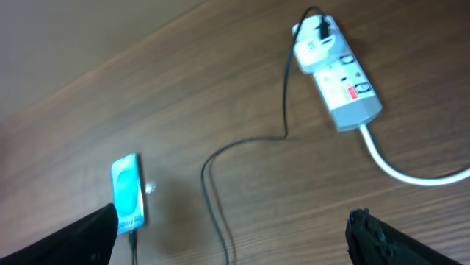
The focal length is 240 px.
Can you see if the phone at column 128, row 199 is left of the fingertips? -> yes
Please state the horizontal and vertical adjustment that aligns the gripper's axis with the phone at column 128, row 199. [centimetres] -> 20.5 to the left, then 23.9 down
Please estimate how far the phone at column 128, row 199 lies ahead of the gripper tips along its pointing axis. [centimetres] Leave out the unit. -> 29.2
